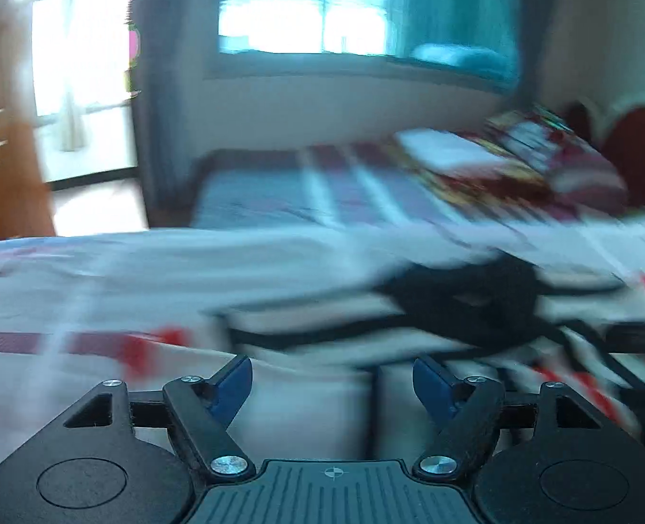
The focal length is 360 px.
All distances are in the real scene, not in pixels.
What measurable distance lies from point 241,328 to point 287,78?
1563mm

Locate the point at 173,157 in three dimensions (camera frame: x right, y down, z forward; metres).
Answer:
(-0.660, -0.466, 1.435)

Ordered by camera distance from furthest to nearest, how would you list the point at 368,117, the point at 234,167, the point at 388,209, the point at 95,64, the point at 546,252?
the point at 95,64, the point at 368,117, the point at 234,167, the point at 388,209, the point at 546,252

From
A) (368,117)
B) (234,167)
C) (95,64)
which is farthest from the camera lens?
(95,64)

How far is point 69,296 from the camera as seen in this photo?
0.767 feet

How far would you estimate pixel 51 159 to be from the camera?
252.5cm

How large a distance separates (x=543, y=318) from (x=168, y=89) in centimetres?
156.9

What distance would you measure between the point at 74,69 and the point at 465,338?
359.8cm

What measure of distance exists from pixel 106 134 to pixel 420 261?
3.405 m

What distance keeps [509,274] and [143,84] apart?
4.986ft

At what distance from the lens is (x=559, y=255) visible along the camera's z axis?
0.310 metres

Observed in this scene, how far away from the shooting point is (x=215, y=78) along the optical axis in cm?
141.8

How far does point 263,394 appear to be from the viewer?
0.182 metres

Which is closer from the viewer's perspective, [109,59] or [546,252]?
[546,252]

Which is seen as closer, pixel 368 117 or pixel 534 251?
pixel 534 251

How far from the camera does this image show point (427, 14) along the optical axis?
1.508 meters

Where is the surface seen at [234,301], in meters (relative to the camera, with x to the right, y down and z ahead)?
(-0.062, 0.027, 0.242)

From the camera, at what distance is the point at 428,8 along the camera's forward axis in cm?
149.3

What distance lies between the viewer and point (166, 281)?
0.836ft

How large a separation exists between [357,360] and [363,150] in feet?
5.015

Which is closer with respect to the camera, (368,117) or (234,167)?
(234,167)

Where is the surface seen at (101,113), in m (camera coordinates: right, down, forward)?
(-2.045, -1.394, 2.625)

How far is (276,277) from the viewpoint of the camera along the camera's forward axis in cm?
26.4
